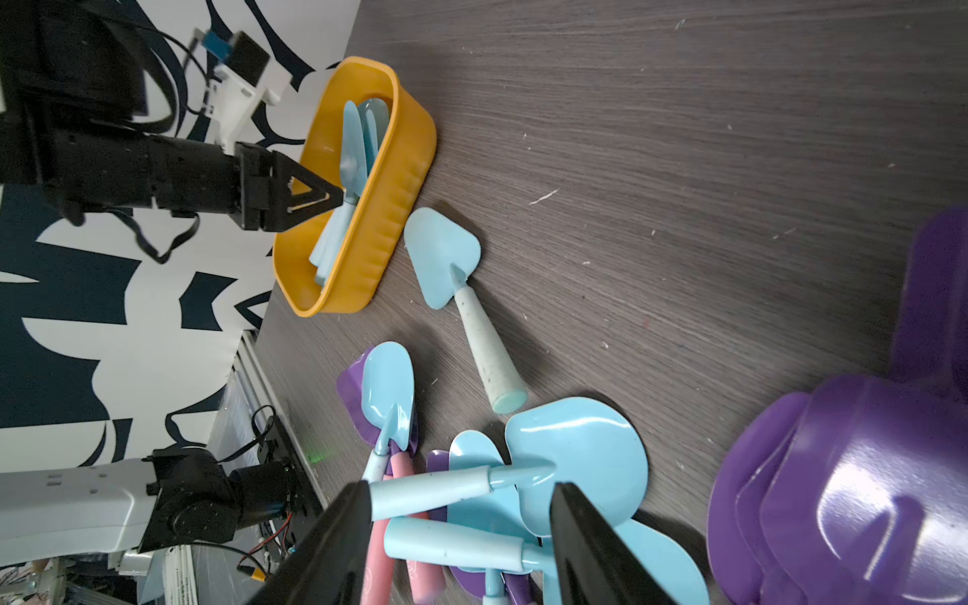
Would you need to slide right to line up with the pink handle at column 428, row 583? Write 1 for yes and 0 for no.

0

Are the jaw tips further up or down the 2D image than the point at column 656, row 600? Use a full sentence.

In the 2D image, the jaw tips appear further up.

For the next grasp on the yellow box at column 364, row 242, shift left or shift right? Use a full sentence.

The yellow box lies to the gripper's left.

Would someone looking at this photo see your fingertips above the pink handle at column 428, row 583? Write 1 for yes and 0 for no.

1.

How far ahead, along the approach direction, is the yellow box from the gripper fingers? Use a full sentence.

Along the tool axis, the yellow box sits beyond the tool tip by 255 mm.

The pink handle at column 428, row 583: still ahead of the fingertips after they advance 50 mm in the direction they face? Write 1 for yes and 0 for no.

1

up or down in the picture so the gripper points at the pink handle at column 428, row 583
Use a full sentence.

In my own camera frame, to point at the pink handle at column 428, row 583 I have to go down.

